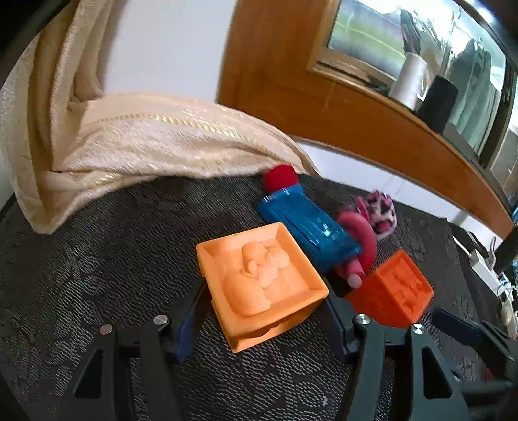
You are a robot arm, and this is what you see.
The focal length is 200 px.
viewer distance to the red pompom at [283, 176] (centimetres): 21.6
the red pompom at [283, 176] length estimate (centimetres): 3.9
